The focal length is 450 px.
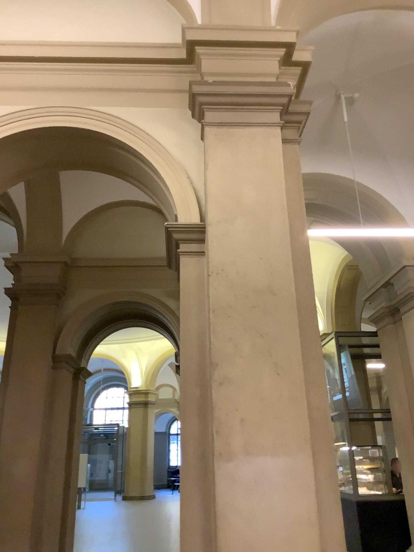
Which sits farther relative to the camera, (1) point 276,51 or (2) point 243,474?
(1) point 276,51

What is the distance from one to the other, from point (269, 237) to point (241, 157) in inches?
25.4

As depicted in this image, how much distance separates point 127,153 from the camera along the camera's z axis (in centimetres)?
349

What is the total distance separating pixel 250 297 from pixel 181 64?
2.02m

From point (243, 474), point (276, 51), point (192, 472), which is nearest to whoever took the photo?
point (243, 474)

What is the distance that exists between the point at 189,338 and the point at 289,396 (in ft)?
2.23

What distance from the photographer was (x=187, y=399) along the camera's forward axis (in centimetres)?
268

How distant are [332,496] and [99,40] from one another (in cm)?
366

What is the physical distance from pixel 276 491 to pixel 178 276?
1420mm

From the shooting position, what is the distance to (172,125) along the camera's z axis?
3.49 m

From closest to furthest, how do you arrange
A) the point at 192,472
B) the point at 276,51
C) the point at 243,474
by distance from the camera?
the point at 243,474 < the point at 192,472 < the point at 276,51

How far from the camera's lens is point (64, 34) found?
374 centimetres

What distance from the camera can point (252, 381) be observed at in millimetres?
2586

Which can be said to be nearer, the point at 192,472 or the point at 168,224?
the point at 192,472

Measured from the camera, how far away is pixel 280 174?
313 centimetres

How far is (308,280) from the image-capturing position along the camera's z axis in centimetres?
306

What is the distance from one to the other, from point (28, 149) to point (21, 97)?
402 millimetres

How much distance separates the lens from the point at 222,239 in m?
2.93

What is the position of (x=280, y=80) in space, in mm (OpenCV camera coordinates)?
(565, -1449, 3459)

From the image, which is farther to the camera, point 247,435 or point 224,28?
point 224,28

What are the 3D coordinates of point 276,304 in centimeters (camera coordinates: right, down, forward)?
(43, 21, 278)

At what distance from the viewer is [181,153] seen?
3.37 meters

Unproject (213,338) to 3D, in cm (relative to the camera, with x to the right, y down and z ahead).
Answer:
(4, 40, 268)
